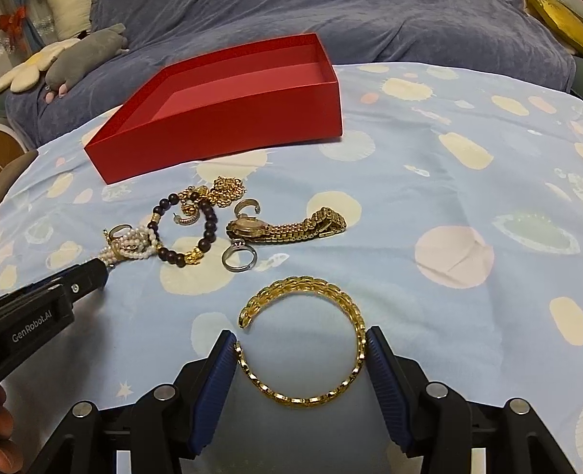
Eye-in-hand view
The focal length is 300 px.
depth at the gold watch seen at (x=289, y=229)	17.9cm.
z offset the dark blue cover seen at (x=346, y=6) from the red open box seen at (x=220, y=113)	58.5cm.
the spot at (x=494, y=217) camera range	16.3cm.
